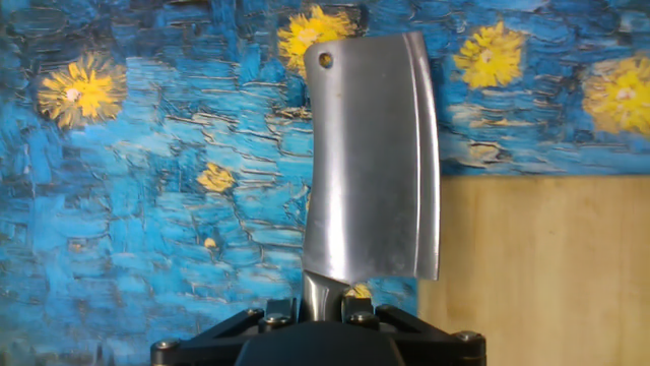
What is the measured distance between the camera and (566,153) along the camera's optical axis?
32.9 centimetres

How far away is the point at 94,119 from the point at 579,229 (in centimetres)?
35.0

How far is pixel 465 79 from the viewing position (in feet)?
1.071

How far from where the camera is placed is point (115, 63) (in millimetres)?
330

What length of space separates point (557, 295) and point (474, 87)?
6.09 inches

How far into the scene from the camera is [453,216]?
1.044ft

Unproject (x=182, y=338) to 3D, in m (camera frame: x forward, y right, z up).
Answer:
(0.341, -0.108, -0.118)

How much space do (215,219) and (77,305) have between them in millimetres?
122

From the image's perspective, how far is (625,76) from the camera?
32.4cm

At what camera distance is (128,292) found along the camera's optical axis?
13.41 inches

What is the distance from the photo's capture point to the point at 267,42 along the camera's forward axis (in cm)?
32.7

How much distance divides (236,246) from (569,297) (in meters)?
0.237

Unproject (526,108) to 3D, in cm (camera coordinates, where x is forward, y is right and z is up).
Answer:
(32.7, 14.0, 5.0)

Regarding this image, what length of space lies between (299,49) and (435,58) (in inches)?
3.81

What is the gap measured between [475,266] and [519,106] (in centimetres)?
11.8

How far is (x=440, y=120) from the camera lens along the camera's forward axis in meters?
0.329

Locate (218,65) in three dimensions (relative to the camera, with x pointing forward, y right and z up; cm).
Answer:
(32.9, -7.9, 8.1)

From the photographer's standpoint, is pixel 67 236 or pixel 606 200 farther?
pixel 67 236

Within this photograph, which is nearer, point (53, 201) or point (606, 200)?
point (606, 200)

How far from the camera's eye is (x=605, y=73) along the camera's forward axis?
324mm
